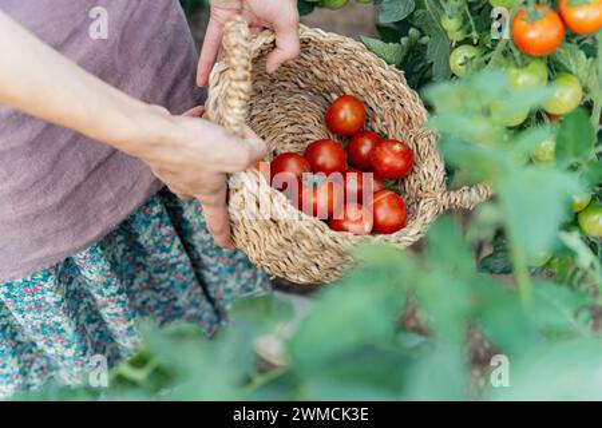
distance from camera to the unripe green tomato seen at (563,95)? Tell me briefly.
=> 114.1 cm from the camera.
distance from camera to the spot at (480,309)? Tell me briefly.
=> 73.3 cm from the camera.
distance from camera to the ripe red tomato seen at (538,32)? Tell me briefly.
=> 110.5 cm from the camera.
distance from camera to the spot at (55,248)? Tell me briefly.
=> 127.8 cm from the camera.
distance from camera to the basket handle seen at (236,75)? Tell me briefly.
=> 111.0 cm from the camera.
distance from camera to the spot at (75,191)? Tell me briefly.
=> 126.8 cm from the camera.
How far does the camera sit from the spot at (43,316)? Tell me briefly.
=> Around 138.1 cm.
Tell me how far it is between the unripe green tomato seen at (563,95) and the basket handle seen at (236,75). Tell me briefly.
=> Around 35.3 cm.
